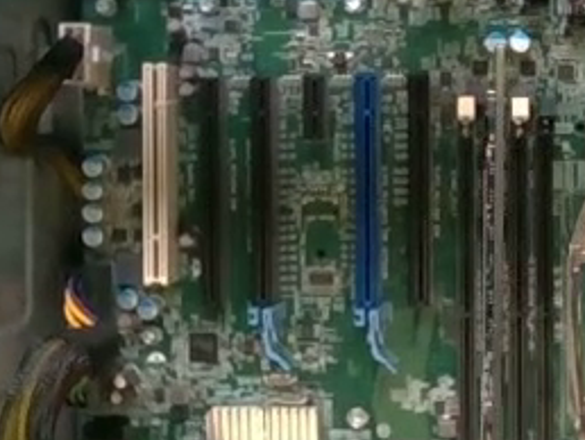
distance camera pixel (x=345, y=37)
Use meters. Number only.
0.354
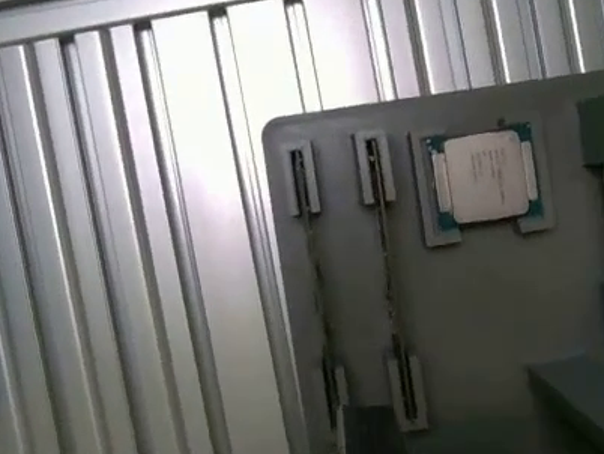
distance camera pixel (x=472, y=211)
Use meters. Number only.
0.286
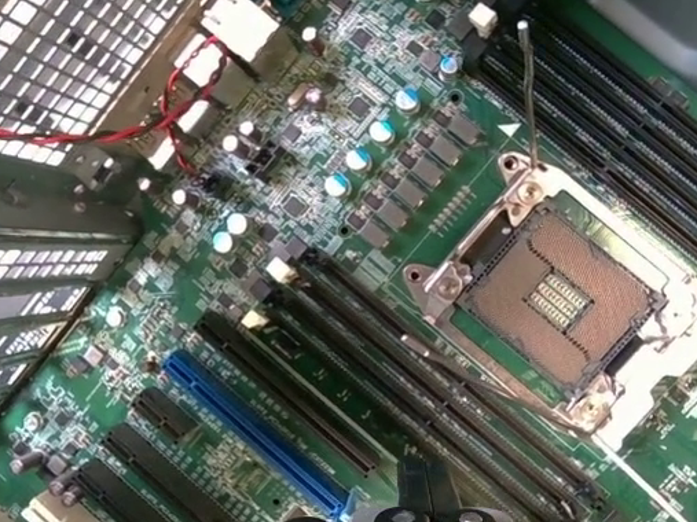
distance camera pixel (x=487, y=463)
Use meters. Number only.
0.204
